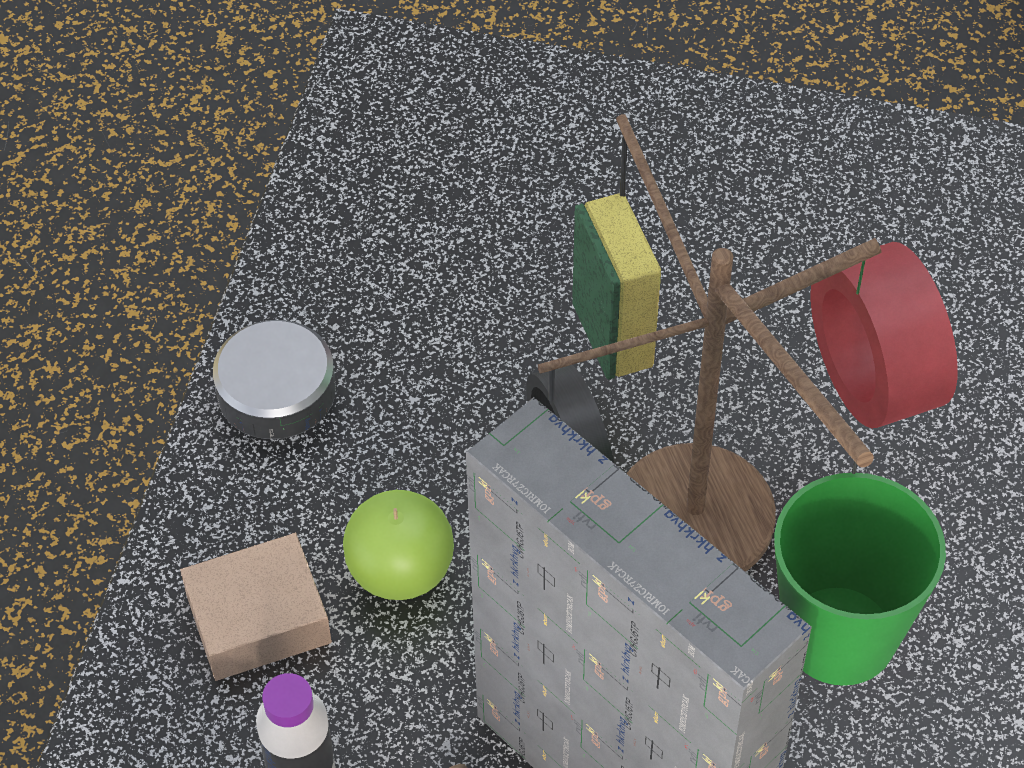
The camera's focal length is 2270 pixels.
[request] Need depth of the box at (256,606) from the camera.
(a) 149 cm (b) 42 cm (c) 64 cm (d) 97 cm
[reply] a
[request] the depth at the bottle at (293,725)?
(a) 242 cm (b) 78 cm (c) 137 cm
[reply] c
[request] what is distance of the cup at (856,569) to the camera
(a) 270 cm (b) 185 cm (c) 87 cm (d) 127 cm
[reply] d
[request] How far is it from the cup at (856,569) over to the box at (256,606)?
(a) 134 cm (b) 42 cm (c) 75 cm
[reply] b
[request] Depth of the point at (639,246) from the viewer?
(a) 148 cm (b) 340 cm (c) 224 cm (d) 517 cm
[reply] a
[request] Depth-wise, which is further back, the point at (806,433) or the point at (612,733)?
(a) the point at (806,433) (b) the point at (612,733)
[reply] a
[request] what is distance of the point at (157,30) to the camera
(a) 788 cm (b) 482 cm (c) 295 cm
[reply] c
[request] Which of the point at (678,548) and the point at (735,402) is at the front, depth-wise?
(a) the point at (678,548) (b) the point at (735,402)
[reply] a
